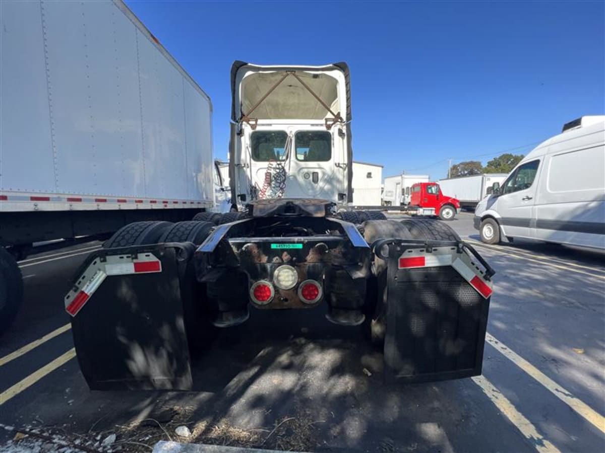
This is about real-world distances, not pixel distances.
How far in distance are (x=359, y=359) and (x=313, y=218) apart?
1749 mm

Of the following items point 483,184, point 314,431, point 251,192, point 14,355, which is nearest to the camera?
point 314,431

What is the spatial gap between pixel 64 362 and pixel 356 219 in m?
4.06

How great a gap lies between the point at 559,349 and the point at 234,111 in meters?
5.48

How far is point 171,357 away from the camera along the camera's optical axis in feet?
6.97

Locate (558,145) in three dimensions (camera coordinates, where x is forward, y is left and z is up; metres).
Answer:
(6.93, -6.17, 1.96)

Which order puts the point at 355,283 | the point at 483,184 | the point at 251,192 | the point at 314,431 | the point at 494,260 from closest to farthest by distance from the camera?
1. the point at 314,431
2. the point at 355,283
3. the point at 251,192
4. the point at 494,260
5. the point at 483,184

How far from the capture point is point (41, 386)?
2.48m

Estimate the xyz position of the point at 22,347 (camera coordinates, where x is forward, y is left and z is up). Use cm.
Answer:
(314, 306, -132)

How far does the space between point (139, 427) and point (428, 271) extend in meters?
2.33

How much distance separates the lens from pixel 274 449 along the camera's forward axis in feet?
5.88

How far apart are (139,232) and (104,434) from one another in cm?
180

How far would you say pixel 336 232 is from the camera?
331cm

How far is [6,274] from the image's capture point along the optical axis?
314 cm

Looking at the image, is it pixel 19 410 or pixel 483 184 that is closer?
pixel 19 410

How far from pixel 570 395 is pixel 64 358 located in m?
4.66

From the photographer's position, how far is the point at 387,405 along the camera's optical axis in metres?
2.23

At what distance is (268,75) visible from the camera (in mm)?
5062

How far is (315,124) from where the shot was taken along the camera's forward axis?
17.1ft

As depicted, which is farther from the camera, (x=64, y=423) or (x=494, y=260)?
(x=494, y=260)

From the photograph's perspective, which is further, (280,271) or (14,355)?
(14,355)

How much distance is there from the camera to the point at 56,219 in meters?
3.89

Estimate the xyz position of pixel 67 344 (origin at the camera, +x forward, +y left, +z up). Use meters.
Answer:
(3.22, 2.63, -1.32)
